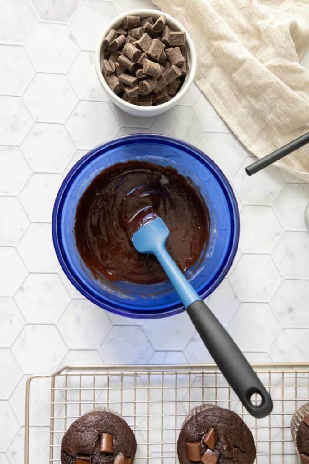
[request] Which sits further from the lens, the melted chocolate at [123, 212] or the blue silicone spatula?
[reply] melted chocolate
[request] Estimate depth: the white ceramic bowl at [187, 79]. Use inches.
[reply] 29.3
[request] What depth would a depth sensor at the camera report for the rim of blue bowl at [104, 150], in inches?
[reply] 28.3
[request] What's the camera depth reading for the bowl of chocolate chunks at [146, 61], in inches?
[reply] 28.2
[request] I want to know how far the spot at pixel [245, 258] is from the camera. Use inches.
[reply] 31.6
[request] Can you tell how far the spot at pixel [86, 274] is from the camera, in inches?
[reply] 28.4
